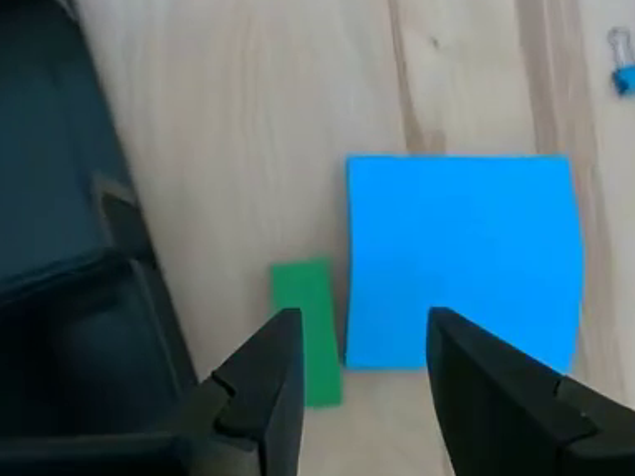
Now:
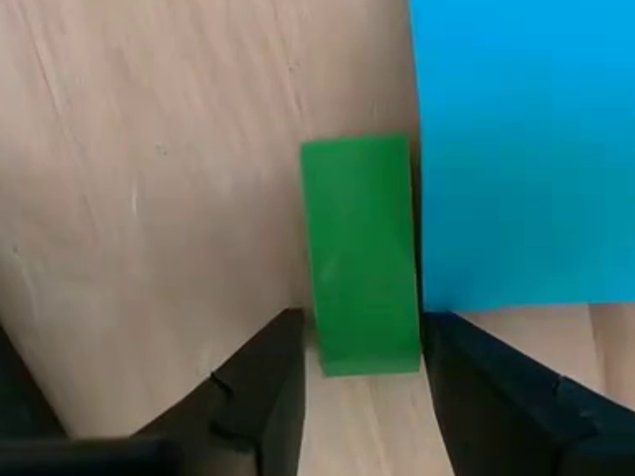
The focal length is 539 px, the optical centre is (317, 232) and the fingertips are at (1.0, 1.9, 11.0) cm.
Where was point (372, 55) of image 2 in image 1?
[324, 221]
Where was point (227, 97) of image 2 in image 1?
[243, 227]
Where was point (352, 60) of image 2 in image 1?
[312, 221]
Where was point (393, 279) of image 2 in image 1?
[324, 349]
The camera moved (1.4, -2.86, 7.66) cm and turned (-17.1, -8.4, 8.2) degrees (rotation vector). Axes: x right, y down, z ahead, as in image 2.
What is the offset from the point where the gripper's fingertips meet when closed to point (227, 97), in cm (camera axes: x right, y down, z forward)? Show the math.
In image 1: (243, 227)
Lens distortion: small
Without the rotation = (243, 227) rotated by (17.1, 8.4, -8.2) degrees = (309, 67)
Disparity in x = 309 - 227 = 82 px
Pixels from centre = 309 - 317 = -8 px
Depth = (focal length · move right - pixels from centre · move ahead) / disparity = (539 · 1.4 - (-8) · 7.66) / 82 = (754.6 - (-61.28)) / 82 = 815.88 / 82 = 9.9 cm
Right of the camera = (x - centre x) · depth / focal length = (227 - 317) · 9.9 / 539 = -1.7 cm
Down from the camera = (y - centre y) · depth / focal length = (97 - 232) · 9.9 / 539 = -2.5 cm
Offset = (right, down, depth) - fingertips = (-1.7, -2.5, 9.9) - (1.0, 1.9, 11.0) = (-2.7, -4.4, -1.1) cm
If I closed now, would that point be between the fingertips? no
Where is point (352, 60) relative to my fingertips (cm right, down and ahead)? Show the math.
In image 1: (312, 221)
Lens distortion: small
Without the rotation = (312, 221) rotated by (17.1, 8.4, -8.2) degrees = (380, 48)
Disparity in x = 380 - 352 = 28 px
Pixels from centre = 380 - 317 = 63 px
Depth = (focal length · move right - pixels from centre · move ahead) / disparity = (539 · 1.4 - 63 · 7.66) / 28 = (754.6 - 482.58) / 28 = 272.02 / 28 = 9.7 cm
Right of the camera = (x - centre x) · depth / focal length = (352 - 317) · 9.7 / 539 = 0.6 cm
Down from the camera = (y - centre y) · depth / focal length = (60 - 232) · 9.7 / 539 = -3.1 cm
Offset = (right, down, depth) - fingertips = (0.6, -3.1, 9.7) - (1.0, 1.9, 11.0) = (-0.4, -5.0, -1.3) cm
If I closed now, would that point be between the fingertips? no
